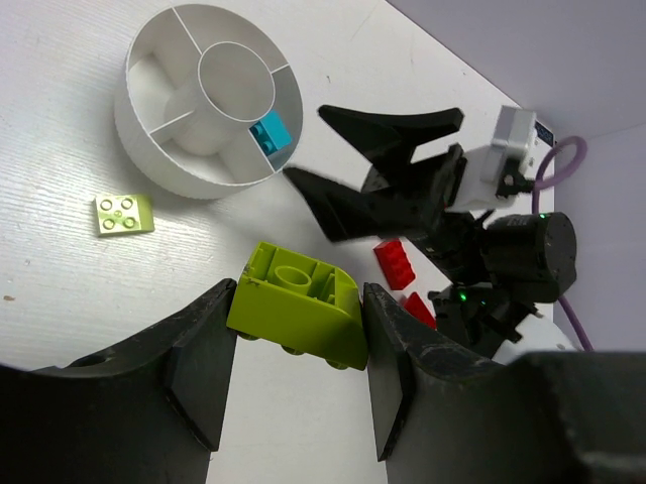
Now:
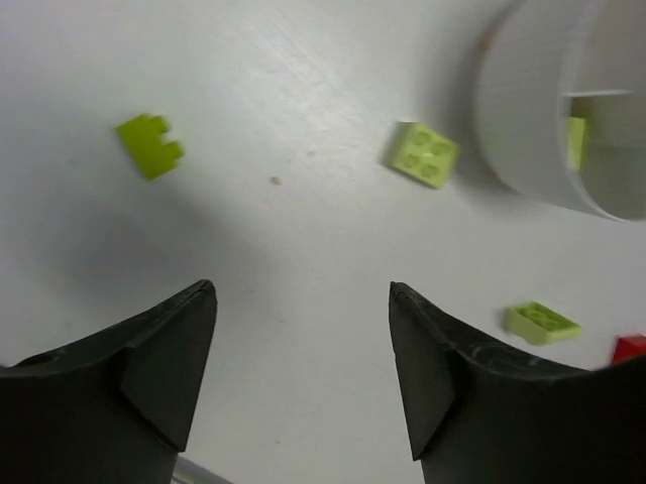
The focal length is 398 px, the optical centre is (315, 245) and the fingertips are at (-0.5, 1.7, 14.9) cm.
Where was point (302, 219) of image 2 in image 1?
[55, 312]
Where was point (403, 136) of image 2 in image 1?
[96, 210]
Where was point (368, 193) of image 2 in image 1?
[99, 262]
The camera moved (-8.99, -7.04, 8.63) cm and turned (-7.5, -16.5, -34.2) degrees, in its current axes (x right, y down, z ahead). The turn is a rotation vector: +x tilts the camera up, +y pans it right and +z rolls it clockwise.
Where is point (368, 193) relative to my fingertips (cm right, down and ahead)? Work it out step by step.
Match in image 1: (99, 262)
Lens distortion: small
With the camera's turn undone = (99, 262) rotated by (7.5, 16.5, 34.2) degrees = (261, 130)
Shift in x = 261 - 368 = -107 px
Pixels from centre = 261 - 315 = -54 px
Depth = (focal length * move right - pixels from centre * move ahead) / shift = (398 * (-8.99) - (-54) * 8.63) / (-107) = (-3578.02 - (-466.02)) / (-107) = -3112 / (-107) = 29.1 cm
Right of the camera = (x - centre x) * depth / focal length = (368 - 315) * 29.1 / 398 = 3.9 cm
Down from the camera = (y - centre y) * depth / focal length = (193 - 245) * 29.1 / 398 = -3.8 cm
From the fingertips = (right, down, depth) - fingertips = (3.9, -3.8, 29.1) - (-0.5, 1.7, 14.9) = (4.4, -5.5, 14.2) cm
Between the fingers? no
